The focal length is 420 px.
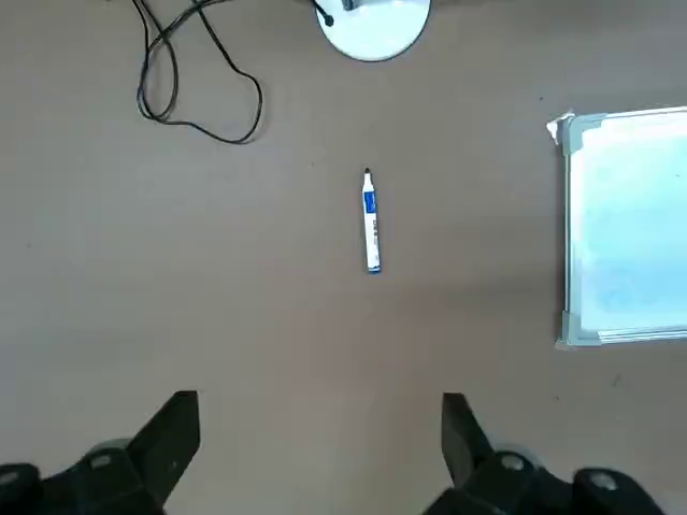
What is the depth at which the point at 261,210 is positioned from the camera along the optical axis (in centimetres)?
55.9

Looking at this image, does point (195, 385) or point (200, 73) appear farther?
point (195, 385)

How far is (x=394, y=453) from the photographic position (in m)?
0.60

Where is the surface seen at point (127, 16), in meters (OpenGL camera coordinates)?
(-0.276, 0.307, -0.533)

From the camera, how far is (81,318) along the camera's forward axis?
1.946 feet

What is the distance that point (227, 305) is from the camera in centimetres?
57.9

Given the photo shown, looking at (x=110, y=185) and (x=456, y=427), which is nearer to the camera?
(x=456, y=427)

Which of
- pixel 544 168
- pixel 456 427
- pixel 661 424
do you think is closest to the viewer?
pixel 456 427

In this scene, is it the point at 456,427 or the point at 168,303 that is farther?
the point at 168,303

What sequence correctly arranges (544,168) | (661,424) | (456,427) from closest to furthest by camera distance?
(456,427) < (544,168) < (661,424)

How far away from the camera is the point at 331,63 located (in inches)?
20.80

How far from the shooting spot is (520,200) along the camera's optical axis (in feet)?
1.77

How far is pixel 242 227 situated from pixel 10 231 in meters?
0.33

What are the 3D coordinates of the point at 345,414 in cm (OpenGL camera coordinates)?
(0.3, -22.5, -59.3)

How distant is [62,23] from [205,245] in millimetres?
335

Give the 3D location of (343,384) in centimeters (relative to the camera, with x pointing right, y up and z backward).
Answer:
(0.0, -17.9, -58.6)

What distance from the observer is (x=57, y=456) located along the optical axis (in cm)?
62.6

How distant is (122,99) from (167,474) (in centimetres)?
56.3

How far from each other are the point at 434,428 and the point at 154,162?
0.53 m

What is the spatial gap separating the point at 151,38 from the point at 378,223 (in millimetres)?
377

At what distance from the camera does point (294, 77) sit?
533 millimetres

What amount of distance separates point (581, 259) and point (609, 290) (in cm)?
5.7

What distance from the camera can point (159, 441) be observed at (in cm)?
11.1
